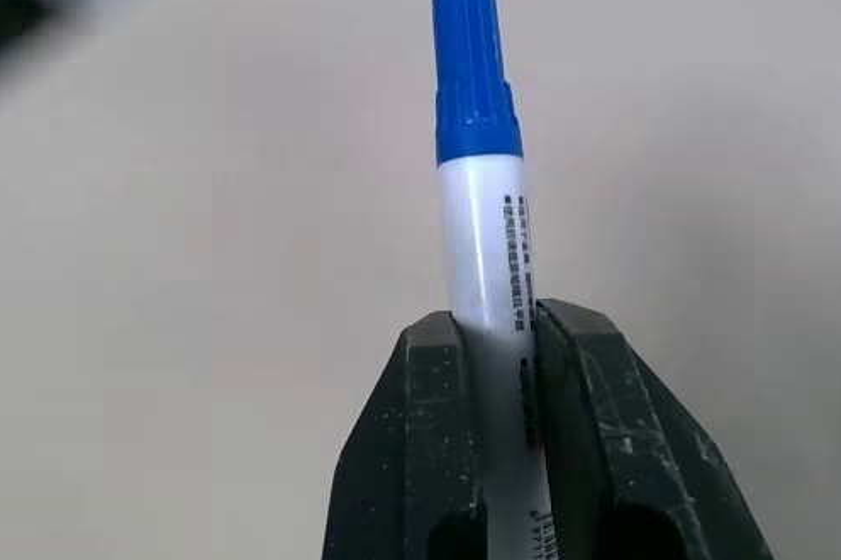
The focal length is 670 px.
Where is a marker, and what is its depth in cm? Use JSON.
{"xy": [480, 146], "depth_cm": 9.7}
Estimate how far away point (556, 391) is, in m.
0.08
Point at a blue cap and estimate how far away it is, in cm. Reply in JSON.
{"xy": [475, 112], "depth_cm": 9.8}
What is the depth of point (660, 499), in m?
0.06
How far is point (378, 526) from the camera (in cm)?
6.1
